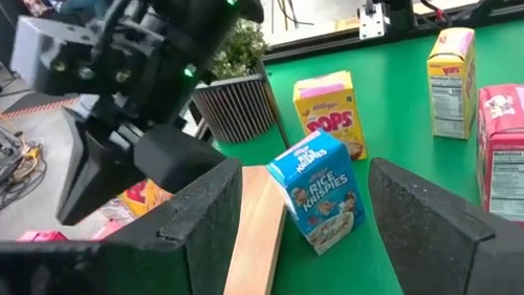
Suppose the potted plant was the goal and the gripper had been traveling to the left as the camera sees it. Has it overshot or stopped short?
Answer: Stopped short
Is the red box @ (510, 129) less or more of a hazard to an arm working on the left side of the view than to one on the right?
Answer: Less
